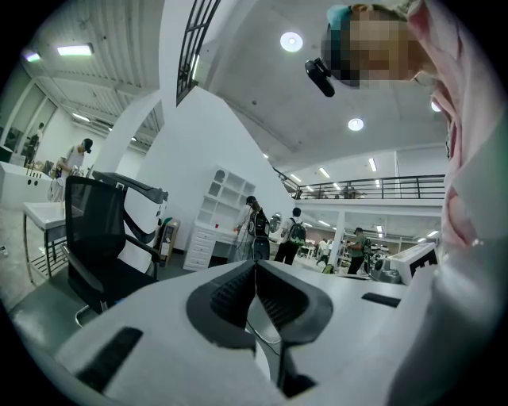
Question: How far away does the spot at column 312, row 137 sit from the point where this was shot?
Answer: Somewhere near 17.0 ft.

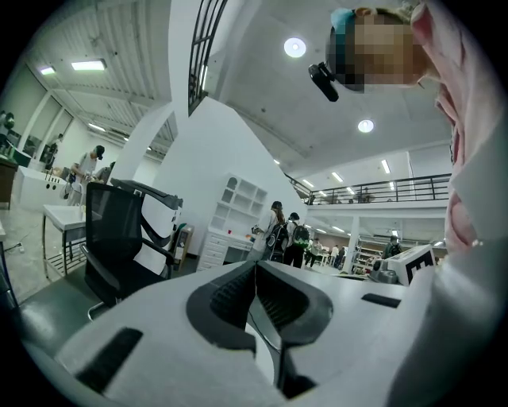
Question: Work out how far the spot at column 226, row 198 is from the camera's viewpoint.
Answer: It's roughly 7.5 ft from the lens.

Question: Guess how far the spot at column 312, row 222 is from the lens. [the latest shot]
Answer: That's 19.1 ft.

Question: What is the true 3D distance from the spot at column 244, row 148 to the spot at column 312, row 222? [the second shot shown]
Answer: I'd say 16.8 ft.

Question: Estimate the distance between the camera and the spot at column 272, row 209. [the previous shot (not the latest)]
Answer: Depth: 10.3 ft.

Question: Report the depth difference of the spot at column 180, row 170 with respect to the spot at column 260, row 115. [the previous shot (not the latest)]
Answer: Estimated -9.9 ft.

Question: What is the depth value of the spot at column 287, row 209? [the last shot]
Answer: Roughly 10.2 ft.

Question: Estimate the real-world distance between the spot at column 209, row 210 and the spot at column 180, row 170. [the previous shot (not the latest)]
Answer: Looks like 3.1 ft.

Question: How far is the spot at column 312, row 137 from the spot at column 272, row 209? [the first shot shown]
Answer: I get 15.3 ft.

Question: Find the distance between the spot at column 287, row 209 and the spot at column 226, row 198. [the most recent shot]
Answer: Looks like 5.4 ft.

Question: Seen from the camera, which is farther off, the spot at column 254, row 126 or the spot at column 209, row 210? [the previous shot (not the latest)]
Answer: The spot at column 254, row 126 is the farther one.

